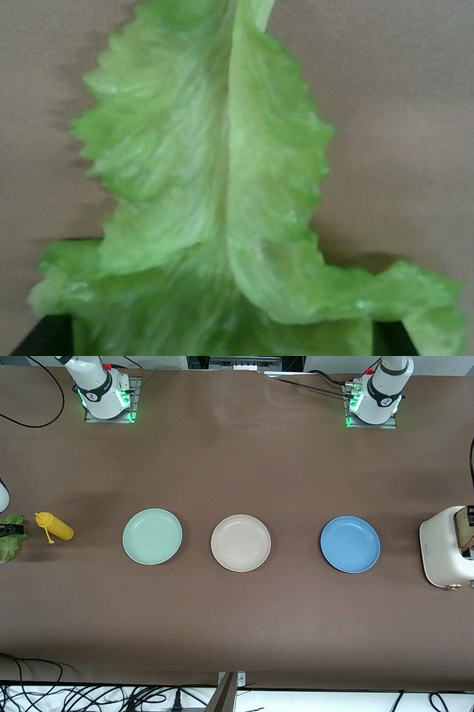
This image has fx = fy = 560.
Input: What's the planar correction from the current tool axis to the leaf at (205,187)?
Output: left by 4 mm, up by 48 mm
